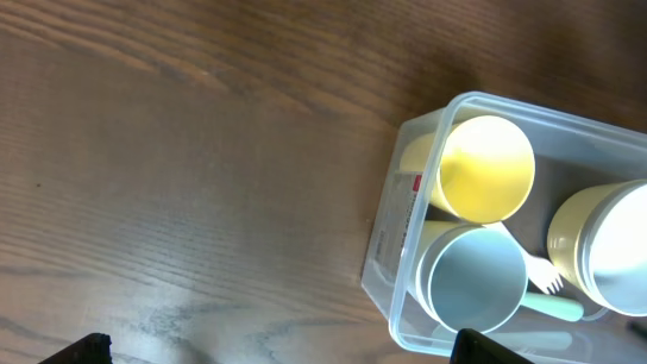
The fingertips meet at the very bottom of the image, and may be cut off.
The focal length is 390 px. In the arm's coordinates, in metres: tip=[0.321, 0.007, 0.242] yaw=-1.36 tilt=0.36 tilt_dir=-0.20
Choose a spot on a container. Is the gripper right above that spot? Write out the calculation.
Container: at (589, 164)
Going straight down, the gripper lands at: (230, 215)
Offset right in the picture ≈ 0.350 m
Offset up in the picture ≈ 0.049 m
Picture right, in the arm's axes = (cos(yaw), sin(yaw)) = (cos(-1.36), sin(-1.36)) = (0.209, -0.978)
Picture up, in the arm's axes = (-sin(yaw), cos(yaw)) = (0.978, 0.209)
Move = offset right × picture right + offset up × picture up = 0.350 × (0.209, -0.978) + 0.049 × (0.978, 0.209) = (0.121, -0.332) m
Target = tip + move = (0.321, 0.007) + (0.121, -0.332) = (0.442, -0.325) m
Length of the move = √(0.121² + (-0.332)²) = 0.353 m
Lined up (within 0.02 m)? 0.353 ≥ 0.02, so no
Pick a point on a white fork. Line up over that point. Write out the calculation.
White fork: at (541, 269)
Going straight down, the gripper lands at: (230, 215)
Offset right in the picture ≈ 0.309 m
Offset up in the picture ≈ -0.056 m
Picture right, in the arm's axes = (cos(yaw), sin(yaw)) = (cos(-1.36), sin(-1.36)) = (0.209, -0.978)
Picture up, in the arm's axes = (-sin(yaw), cos(yaw)) = (0.978, 0.209)
Move = offset right × picture right + offset up × picture up = 0.309 × (0.209, -0.978) + (-0.056) × (0.978, 0.209) = (0.010, -0.314) m
Target = tip + move = (0.321, 0.007) + (0.010, -0.314) = (0.331, -0.307) m
Length of the move = √(0.010² + (-0.314)²) = 0.314 m
Lined up already (within 0.02 m)? 0.314 ≥ 0.02, so no
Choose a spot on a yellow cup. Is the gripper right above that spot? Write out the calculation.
Yellow cup: at (487, 171)
Going straight down, the gripper lands at: (230, 215)
Offset right in the picture ≈ 0.202 m
Offset up in the picture ≈ 0.042 m
Picture right, in the arm's axes = (cos(yaw), sin(yaw)) = (cos(-1.36), sin(-1.36)) = (0.209, -0.978)
Picture up, in the arm's axes = (-sin(yaw), cos(yaw)) = (0.978, 0.209)
Move = offset right × picture right + offset up × picture up = 0.202 × (0.209, -0.978) + 0.042 × (0.978, 0.209) = (0.083, -0.189) m
Target = tip + move = (0.321, 0.007) + (0.083, -0.189) = (0.404, -0.182) m
Length of the move = √(0.083² + (-0.189)²) = 0.206 m
Lined up (within 0.02 m)? 0.206 ≥ 0.02, so no
